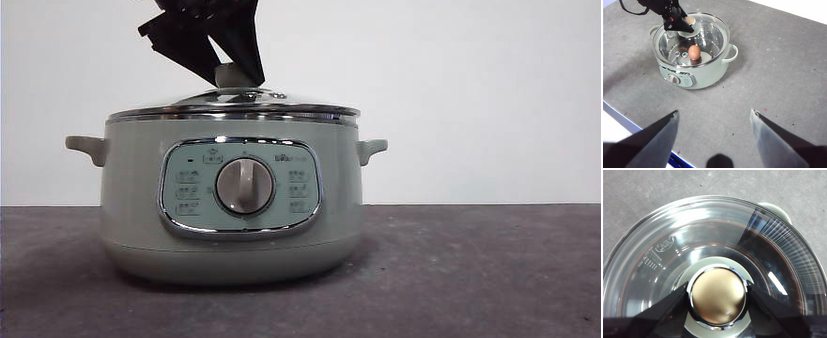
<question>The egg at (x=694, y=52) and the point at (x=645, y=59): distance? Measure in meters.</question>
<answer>0.234</answer>
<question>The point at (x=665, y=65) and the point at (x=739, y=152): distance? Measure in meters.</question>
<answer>0.322</answer>
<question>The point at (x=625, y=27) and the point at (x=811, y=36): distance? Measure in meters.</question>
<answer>0.816</answer>
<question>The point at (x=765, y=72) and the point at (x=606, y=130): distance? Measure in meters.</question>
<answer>0.554</answer>
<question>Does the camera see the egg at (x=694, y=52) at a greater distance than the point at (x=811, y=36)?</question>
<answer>no</answer>
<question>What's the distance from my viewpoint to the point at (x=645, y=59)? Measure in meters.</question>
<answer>0.620</answer>
